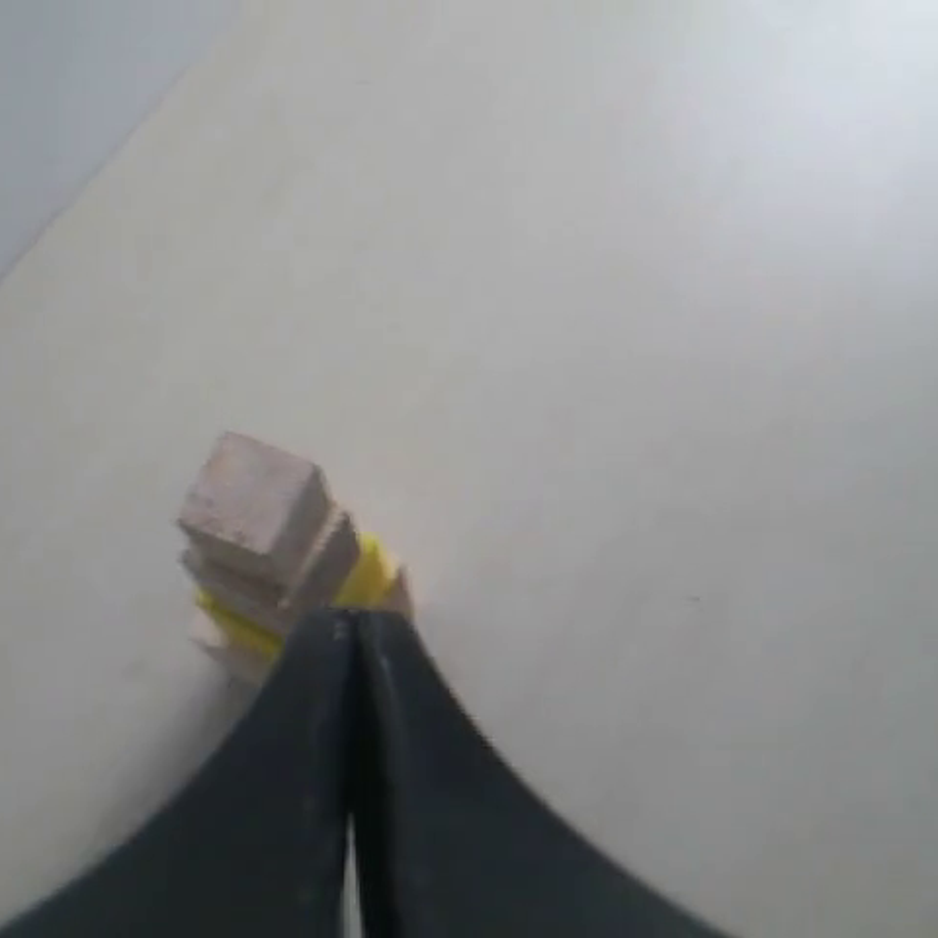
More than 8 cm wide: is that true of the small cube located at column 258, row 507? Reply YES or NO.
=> NO
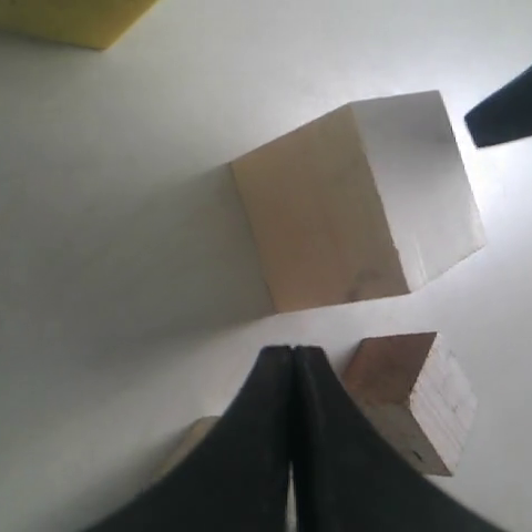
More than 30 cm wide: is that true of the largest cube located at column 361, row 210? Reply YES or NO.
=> NO
